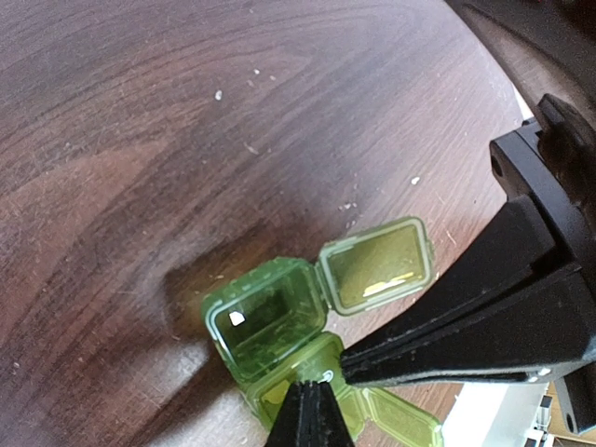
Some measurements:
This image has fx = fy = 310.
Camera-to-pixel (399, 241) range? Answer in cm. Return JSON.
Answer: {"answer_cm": 10.8}
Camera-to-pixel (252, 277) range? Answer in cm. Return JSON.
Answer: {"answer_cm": 9.9}
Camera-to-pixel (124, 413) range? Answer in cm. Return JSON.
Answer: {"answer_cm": 8.2}
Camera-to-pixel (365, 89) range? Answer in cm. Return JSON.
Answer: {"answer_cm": 15.7}
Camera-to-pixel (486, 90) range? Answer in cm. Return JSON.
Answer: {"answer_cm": 28.5}
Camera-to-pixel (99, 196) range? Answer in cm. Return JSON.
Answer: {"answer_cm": 8.3}
